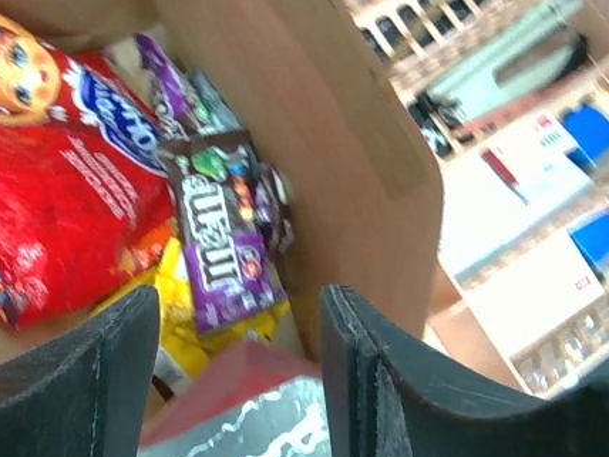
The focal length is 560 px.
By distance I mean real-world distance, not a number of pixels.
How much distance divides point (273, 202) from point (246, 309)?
0.230ft

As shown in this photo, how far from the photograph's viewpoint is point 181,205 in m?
0.353

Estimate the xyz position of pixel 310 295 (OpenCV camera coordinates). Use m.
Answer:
(0.004, 0.045, 0.382)

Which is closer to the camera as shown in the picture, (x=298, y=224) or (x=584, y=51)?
(x=298, y=224)

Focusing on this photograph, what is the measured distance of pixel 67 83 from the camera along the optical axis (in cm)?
33.4

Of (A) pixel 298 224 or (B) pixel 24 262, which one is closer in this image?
(B) pixel 24 262

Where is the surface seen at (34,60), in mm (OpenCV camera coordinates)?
(-159, -99, 320)

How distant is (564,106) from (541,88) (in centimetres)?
2.9

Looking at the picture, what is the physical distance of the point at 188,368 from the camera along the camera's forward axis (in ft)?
1.233

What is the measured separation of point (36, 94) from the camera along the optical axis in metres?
0.321

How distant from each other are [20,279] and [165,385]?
0.164m

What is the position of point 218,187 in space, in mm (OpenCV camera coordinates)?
(-56, -26, 357)

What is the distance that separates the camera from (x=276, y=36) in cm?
26.0

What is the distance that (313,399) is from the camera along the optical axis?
43.6 cm

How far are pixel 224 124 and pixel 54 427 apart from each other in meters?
0.336

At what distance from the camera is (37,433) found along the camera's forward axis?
0.219 feet

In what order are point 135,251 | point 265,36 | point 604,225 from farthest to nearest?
point 604,225
point 135,251
point 265,36

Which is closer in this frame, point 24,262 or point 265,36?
point 24,262

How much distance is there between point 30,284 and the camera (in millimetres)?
243

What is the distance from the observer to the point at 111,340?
4.01 inches

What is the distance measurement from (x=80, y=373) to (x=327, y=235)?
240mm

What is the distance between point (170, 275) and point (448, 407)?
1.021 ft

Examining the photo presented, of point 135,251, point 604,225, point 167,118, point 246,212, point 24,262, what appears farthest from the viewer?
point 604,225
